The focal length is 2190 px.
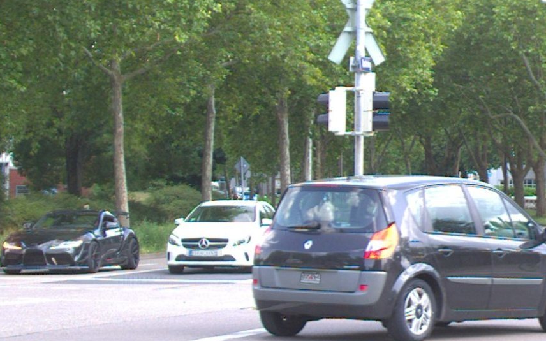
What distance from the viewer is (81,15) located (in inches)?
2075

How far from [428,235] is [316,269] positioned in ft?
3.64

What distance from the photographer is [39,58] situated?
58103 millimetres

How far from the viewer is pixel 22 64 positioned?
5103cm

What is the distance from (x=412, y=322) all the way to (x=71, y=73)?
45.8 metres

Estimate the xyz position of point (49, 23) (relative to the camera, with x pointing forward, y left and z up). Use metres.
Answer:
(52.47, 5.32, 3.49)

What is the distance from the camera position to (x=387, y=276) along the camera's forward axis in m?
20.2

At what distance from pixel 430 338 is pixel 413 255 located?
1582mm

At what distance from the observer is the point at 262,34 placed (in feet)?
214

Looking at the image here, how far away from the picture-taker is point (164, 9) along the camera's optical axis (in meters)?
54.4

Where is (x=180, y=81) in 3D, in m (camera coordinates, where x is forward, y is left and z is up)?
(66.72, 2.82, 2.68)

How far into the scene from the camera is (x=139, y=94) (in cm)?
6456

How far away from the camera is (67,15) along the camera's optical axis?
53.4 m

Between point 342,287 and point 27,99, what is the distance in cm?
3955

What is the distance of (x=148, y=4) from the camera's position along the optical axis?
2133 inches

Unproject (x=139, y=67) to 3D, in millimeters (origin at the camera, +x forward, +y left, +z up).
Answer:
(64593, 3912, 3001)
